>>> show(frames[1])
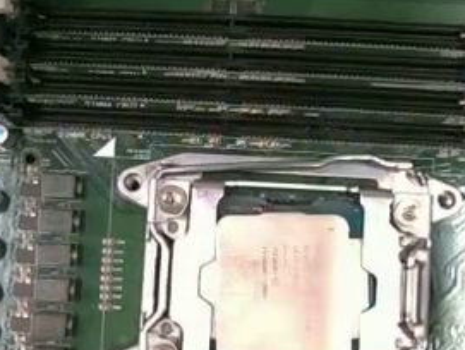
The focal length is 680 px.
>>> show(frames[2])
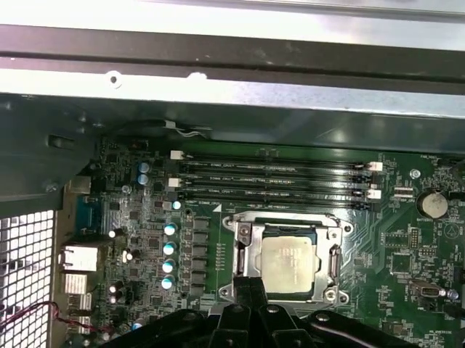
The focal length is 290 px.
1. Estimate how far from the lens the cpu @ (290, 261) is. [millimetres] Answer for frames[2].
218 millimetres
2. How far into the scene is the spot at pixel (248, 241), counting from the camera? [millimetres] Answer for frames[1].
196 millimetres
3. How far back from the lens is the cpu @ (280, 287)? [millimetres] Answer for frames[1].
194 millimetres
